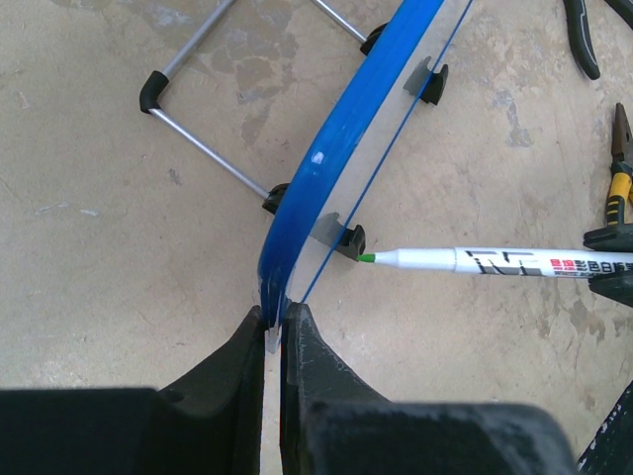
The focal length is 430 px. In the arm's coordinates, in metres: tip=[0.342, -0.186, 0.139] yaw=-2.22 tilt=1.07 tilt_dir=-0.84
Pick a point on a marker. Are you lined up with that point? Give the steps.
Marker: pixel (538, 262)
Spot straight below the gripper: (224, 316)
Offset right in the image ≈ 0.087 m
Offset up in the image ≈ 0.017 m
Image right, in the arm's axes = (cos(yaw), sin(yaw)) = (cos(-2.22), sin(-2.22)) = (-0.605, -0.797)
Image up, in the arm's axes = (-sin(yaw), cos(yaw)) = (0.797, -0.605)
Move = offset right * image right + offset up * image up = 0.087 * (-0.605, -0.797) + 0.017 * (0.797, -0.605) = (-0.039, -0.080) m
New position = tip + move = (0.342, -0.186) + (-0.039, -0.080) = (0.303, -0.266) m
Length of the move = sqrt((-0.039)^2 + (-0.080)^2) = 0.089 m
Lined up (within 0.02 m)? 0.089 >= 0.02, so no
